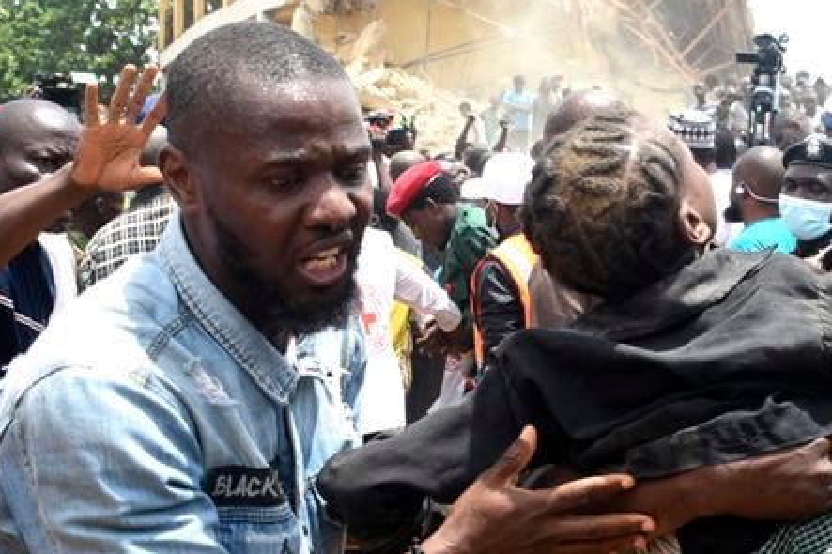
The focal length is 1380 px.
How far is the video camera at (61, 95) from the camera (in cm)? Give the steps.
Edges: (32, 86), (98, 86)
Actual span: about 26.0 cm
Apparent span = 98 - 32 = 66 px
Distance from the camera = focal length * actual span / apparent span = 1380 * 26.0 / 66 = 543.6 cm
